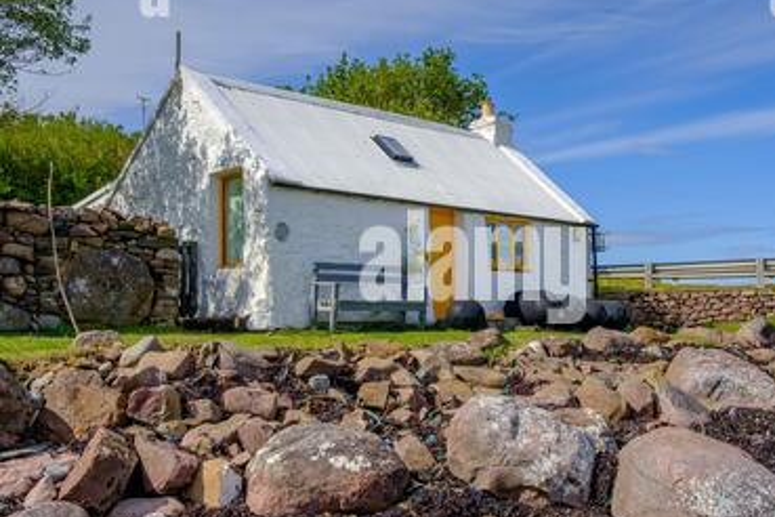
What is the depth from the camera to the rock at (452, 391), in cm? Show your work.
Edges: (434, 392), (472, 392)
Real size across the view ≈ 31.9 cm
Apparent size = 472 - 434 = 38 px
Focal length ≈ 870 px
Distance = focal length × real size / apparent size = 870 × 31.9 / 38 = 730.3 cm
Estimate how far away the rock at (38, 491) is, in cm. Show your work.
Edges: (52, 478), (23, 506)
Real size across the view ≈ 25.6 cm
Apparent size = √((52 - 23)² + (506 - 478)²) = 40 px
Distance = focal length × real size / apparent size = 870 × 25.6 / 40 = 556.8 cm
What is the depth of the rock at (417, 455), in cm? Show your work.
Edges: (401, 433), (430, 471)
Real size across the view ≈ 31.4 cm
Apparent size = √((430 - 401)² + (471 - 433)²) = 48 px
Distance = focal length × real size / apparent size = 870 × 31.4 / 48 = 569.1 cm
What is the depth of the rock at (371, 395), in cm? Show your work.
Edges: (356, 395), (390, 395)
Real size across the view ≈ 27.0 cm
Apparent size = 390 - 356 = 34 px
Distance = focal length × real size / apparent size = 870 × 27.0 / 34 = 690.9 cm
